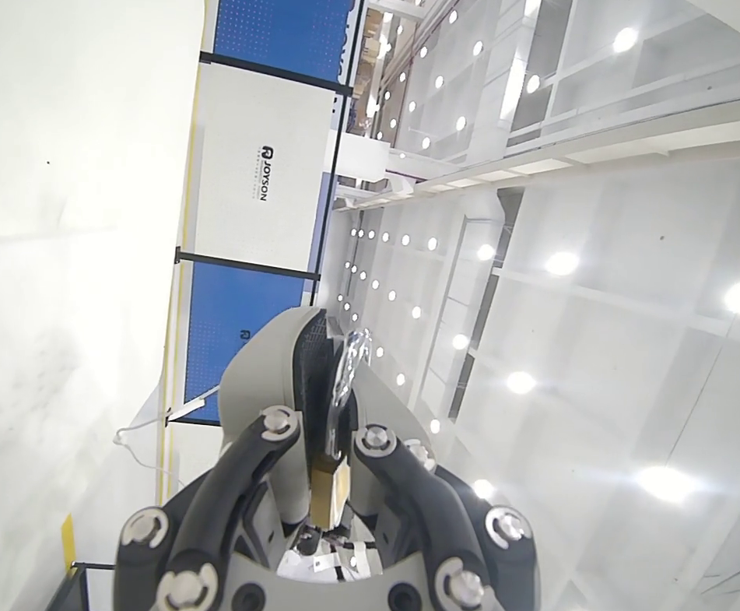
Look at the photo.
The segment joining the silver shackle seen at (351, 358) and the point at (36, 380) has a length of 1 foot.
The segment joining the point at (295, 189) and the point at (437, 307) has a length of 16 feet.
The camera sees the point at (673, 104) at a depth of 14 feet.
